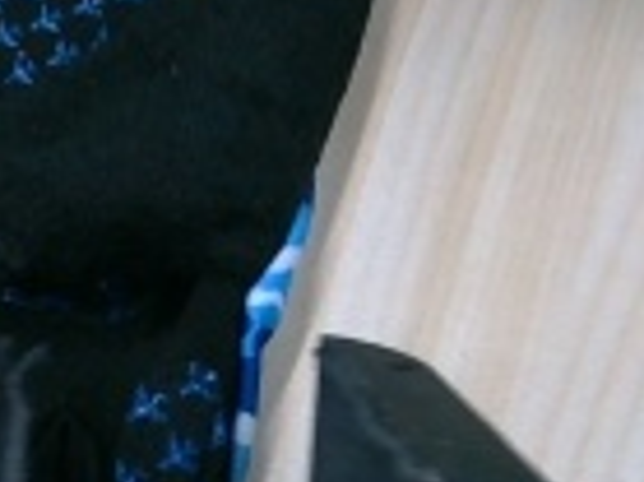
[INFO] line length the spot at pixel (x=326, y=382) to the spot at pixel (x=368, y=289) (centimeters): 5.1
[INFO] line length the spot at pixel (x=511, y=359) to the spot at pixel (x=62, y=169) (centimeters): 6.4
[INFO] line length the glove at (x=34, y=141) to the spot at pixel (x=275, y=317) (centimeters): 3.8
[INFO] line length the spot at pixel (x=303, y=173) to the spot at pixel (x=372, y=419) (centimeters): 5.6
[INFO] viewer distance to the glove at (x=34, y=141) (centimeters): 12.6
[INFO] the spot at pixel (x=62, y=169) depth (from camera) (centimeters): 12.3
